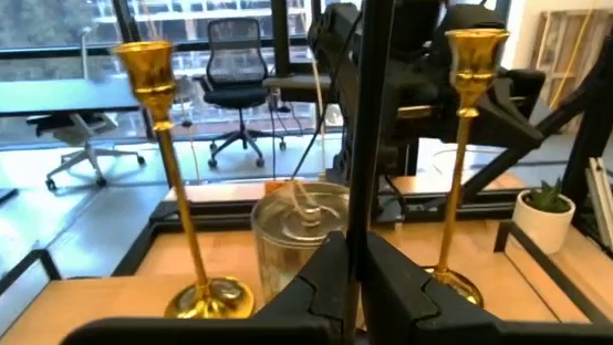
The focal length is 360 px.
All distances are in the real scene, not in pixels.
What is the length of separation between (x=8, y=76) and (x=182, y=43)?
1.60 m

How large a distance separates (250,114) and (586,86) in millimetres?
2898

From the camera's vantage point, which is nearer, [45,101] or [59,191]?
[45,101]

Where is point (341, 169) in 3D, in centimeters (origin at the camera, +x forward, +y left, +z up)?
(65.9, -6.5, 0.5)

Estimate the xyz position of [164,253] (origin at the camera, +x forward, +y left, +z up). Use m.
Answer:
(0.580, 0.229, -0.132)

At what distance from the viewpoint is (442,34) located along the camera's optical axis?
35.2 cm

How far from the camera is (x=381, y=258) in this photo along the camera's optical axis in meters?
0.08

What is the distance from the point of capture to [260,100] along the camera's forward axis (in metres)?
2.90

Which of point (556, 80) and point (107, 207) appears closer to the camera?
point (107, 207)

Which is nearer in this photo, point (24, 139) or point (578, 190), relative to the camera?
point (578, 190)

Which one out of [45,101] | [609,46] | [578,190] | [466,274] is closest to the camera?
[466,274]

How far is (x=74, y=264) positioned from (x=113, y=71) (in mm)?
1934

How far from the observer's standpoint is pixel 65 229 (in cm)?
230.4

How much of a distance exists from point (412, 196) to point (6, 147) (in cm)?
411.8

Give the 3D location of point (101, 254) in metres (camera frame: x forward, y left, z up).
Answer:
(2.042, 1.165, -0.470)

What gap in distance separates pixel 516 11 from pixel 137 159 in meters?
3.43

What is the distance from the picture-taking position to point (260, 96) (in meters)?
2.88

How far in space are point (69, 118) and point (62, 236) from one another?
87.6cm

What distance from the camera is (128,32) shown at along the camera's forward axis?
3.08 m

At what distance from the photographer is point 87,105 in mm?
1797

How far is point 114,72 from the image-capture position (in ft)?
10.62

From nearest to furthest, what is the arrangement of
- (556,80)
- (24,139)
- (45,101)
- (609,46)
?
1. (609,46)
2. (45,101)
3. (556,80)
4. (24,139)

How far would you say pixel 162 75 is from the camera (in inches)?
7.69
